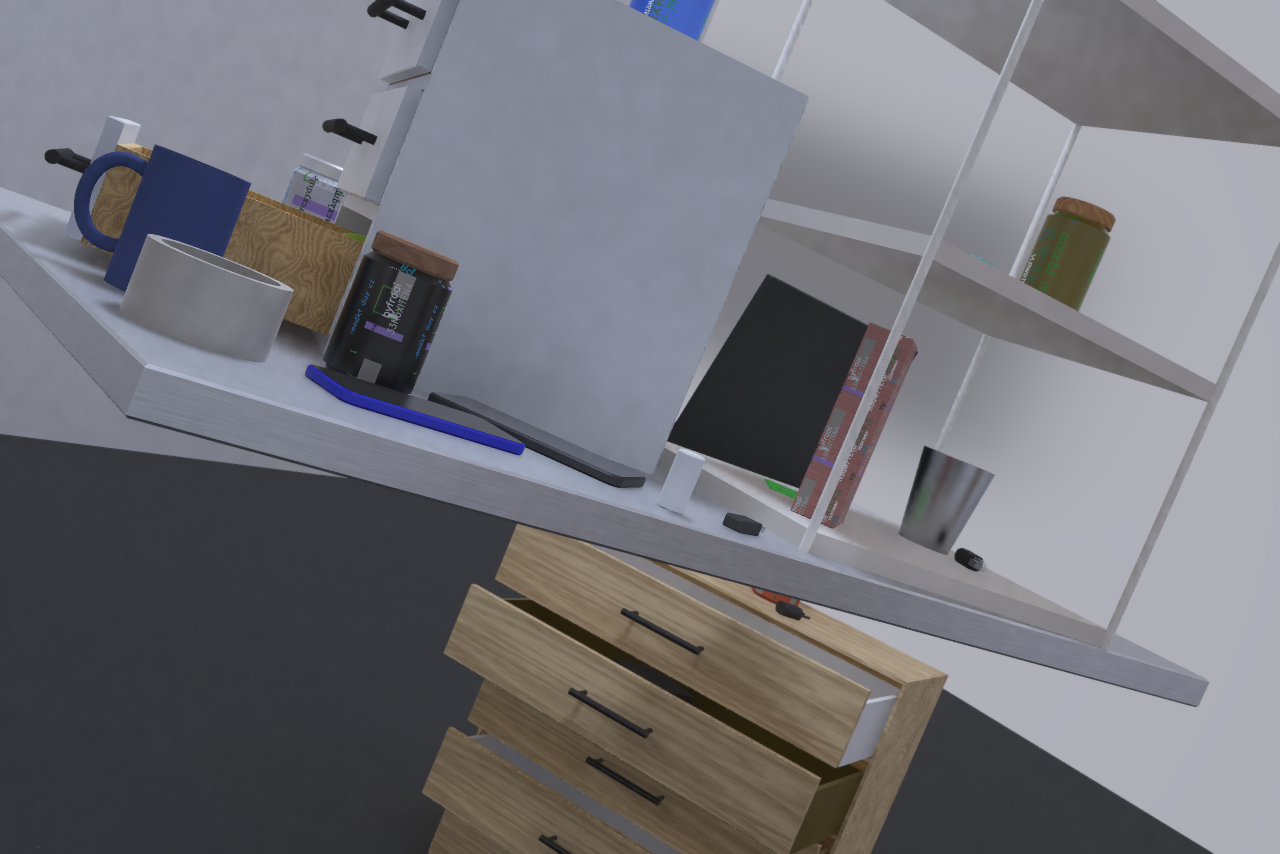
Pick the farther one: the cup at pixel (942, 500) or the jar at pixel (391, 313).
cup
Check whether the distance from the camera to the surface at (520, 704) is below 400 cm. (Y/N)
Y.
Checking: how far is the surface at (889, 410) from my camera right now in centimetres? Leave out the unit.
118.5
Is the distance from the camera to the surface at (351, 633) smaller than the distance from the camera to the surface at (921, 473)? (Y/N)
N.
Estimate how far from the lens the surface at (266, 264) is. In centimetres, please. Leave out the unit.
103.2
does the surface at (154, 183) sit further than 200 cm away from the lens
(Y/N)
N.
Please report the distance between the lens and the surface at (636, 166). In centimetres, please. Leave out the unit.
108.0
